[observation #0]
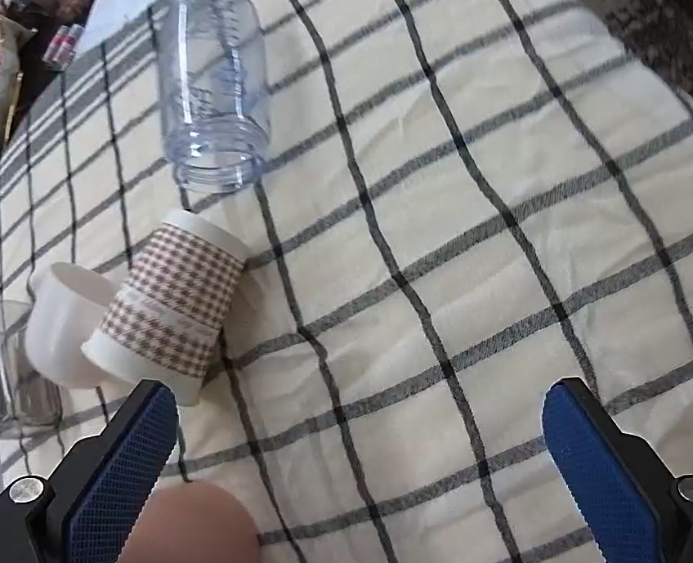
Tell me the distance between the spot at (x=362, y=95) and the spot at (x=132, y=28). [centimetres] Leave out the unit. 27
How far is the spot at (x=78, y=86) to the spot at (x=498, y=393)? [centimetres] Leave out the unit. 45
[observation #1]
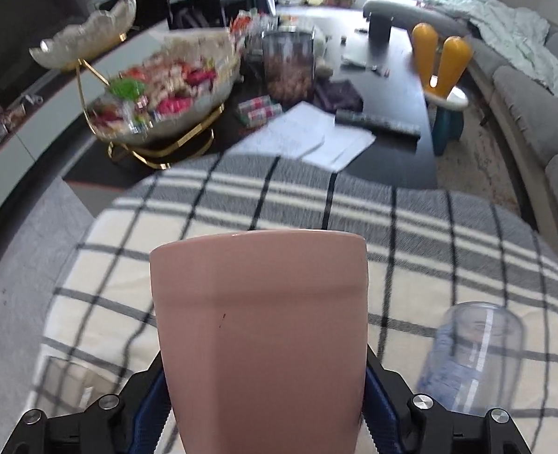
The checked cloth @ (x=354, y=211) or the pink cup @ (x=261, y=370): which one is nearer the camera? pink cup
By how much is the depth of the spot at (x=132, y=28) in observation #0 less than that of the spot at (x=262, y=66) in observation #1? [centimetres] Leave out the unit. 16
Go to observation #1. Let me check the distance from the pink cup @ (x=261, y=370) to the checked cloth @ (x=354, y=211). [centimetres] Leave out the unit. 21
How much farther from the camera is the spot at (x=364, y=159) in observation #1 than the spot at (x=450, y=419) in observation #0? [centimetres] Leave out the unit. 20
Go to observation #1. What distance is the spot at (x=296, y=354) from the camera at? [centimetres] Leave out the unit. 7
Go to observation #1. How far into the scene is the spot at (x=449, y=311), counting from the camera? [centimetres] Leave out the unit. 16
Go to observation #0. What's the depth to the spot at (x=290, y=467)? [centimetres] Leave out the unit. 25
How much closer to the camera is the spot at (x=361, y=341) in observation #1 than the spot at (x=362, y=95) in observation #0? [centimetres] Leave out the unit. 20
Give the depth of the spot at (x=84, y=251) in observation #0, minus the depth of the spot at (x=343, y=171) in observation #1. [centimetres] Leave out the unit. -6
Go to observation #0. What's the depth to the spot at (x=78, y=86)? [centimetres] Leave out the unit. 41
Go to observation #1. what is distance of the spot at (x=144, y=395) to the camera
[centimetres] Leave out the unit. 7
